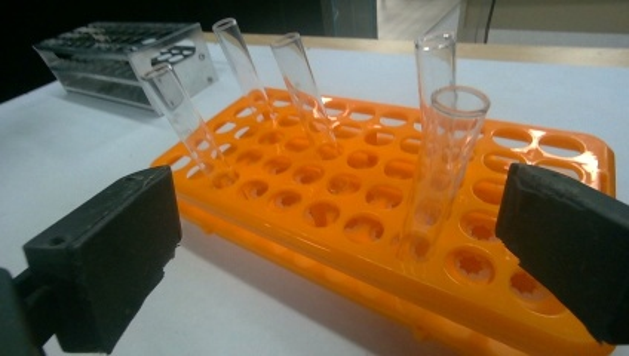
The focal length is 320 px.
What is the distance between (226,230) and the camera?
0.191 meters

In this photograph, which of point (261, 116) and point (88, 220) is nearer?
point (88, 220)

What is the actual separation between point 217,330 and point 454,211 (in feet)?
0.443

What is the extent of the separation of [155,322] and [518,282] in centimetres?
18.1

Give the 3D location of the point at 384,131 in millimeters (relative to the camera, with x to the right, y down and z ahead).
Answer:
(44, -29, 199)

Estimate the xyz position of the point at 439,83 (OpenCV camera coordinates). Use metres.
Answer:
(0.050, -0.037, 0.128)

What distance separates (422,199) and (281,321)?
96 millimetres

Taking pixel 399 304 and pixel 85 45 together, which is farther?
pixel 85 45

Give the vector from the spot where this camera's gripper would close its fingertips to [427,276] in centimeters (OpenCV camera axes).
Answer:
(3.5, 3.1, 1.1)

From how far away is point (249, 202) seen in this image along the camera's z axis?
16.9cm

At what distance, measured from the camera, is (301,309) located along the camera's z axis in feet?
0.566

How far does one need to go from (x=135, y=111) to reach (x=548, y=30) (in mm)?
1493

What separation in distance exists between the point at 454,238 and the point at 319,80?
11.44 inches

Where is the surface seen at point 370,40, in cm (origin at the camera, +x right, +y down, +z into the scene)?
(9.0, -21.9, 51.4)

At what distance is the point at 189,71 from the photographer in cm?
39.6

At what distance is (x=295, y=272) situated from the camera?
0.557 feet

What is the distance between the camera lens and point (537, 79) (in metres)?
0.307

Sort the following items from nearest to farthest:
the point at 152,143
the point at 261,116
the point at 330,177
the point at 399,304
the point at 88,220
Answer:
1. the point at 88,220
2. the point at 399,304
3. the point at 330,177
4. the point at 261,116
5. the point at 152,143

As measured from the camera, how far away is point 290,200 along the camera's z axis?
0.560 ft

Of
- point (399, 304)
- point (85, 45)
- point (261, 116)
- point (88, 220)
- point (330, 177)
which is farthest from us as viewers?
point (85, 45)

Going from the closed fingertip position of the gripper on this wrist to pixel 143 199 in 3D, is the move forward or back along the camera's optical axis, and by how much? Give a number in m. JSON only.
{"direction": "back", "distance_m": 0.040}

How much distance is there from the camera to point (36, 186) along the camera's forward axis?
308 millimetres

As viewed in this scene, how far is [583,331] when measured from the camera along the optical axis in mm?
93

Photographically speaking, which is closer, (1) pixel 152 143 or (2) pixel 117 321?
(2) pixel 117 321

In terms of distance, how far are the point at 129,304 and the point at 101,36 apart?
1.591ft

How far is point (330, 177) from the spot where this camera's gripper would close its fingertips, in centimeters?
6.2

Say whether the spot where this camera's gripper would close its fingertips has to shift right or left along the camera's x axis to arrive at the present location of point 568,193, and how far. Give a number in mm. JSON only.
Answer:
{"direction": "right", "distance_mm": 46}
